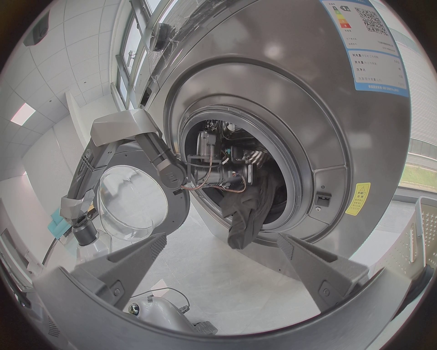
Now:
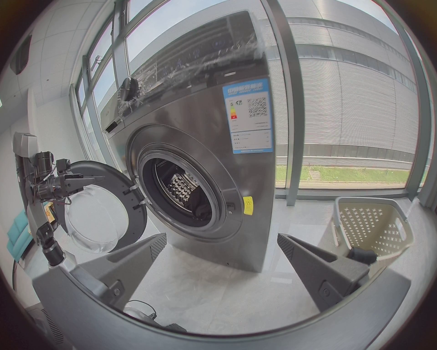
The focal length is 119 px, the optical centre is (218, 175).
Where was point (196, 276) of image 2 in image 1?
[238, 277]
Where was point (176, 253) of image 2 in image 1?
[218, 246]
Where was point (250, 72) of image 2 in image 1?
out of view
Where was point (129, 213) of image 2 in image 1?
[168, 198]
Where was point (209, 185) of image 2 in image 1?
[291, 158]
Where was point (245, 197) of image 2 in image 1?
[359, 185]
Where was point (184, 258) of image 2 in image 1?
[227, 252]
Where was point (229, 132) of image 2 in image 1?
[343, 49]
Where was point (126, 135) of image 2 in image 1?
[162, 100]
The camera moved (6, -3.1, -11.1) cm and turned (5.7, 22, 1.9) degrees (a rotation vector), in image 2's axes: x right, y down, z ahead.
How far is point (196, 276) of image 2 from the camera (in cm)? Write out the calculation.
In image 1: (238, 277)
Lens distortion: too large to triangulate
Depth ≈ 50.2 cm
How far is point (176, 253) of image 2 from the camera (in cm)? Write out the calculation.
In image 1: (218, 246)
Lens distortion: too large to triangulate
Depth ≈ 64.0 cm
